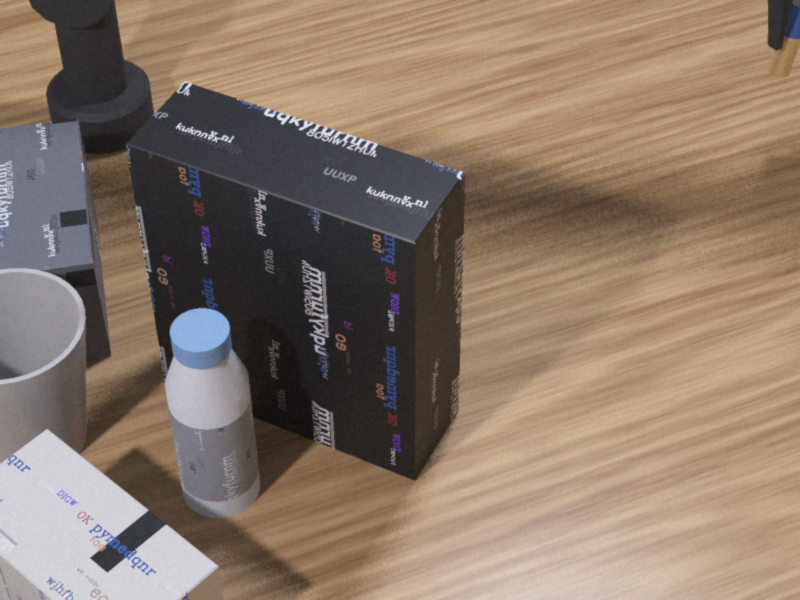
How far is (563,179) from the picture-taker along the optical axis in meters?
1.10

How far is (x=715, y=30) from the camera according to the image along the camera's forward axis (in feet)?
3.99

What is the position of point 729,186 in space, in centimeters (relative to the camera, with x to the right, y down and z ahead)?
(21.9, -7.6, 109.7)

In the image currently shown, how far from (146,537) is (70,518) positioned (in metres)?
0.04

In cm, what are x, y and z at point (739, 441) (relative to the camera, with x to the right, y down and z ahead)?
(19.5, 8.1, 94.7)

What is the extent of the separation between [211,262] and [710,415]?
12.04 inches

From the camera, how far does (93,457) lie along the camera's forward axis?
3.090ft

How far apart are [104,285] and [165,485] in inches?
6.55

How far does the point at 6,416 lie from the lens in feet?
2.89

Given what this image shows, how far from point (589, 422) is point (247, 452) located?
0.673 ft

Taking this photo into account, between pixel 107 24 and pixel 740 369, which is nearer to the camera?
pixel 740 369

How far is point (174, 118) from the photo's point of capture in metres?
0.86

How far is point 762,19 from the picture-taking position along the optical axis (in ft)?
4.02

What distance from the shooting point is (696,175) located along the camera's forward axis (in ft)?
3.62

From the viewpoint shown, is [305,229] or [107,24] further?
[107,24]

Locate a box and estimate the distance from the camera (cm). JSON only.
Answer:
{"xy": [53, 215], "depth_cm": 96.5}

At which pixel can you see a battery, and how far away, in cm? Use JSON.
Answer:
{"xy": [788, 46], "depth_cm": 105.0}

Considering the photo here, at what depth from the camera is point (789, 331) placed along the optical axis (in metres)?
1.01

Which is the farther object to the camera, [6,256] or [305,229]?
[6,256]
